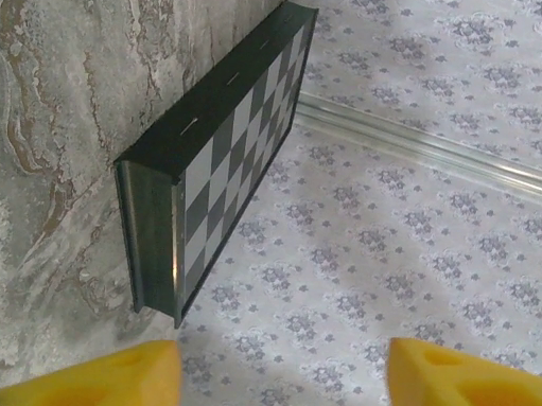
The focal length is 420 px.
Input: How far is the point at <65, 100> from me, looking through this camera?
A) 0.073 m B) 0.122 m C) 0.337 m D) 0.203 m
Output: D) 0.203 m
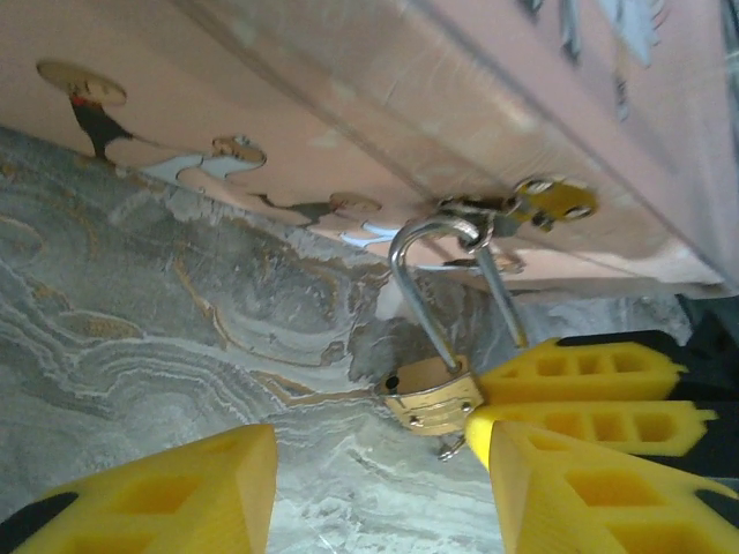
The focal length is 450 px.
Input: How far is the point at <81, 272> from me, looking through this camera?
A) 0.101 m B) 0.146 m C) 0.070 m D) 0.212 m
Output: A) 0.101 m
